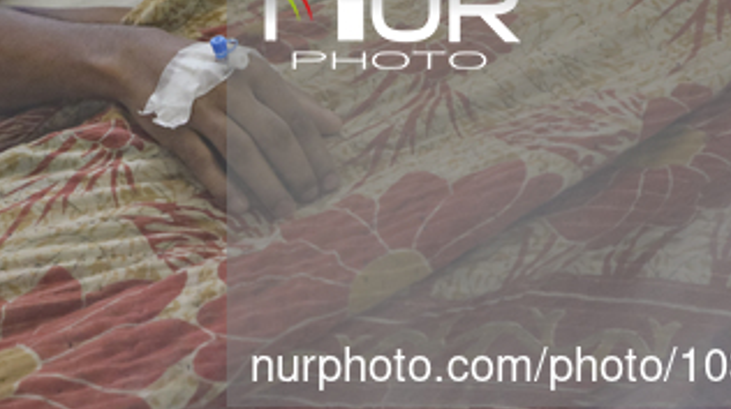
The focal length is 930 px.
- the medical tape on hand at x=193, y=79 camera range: 56.0 centimetres
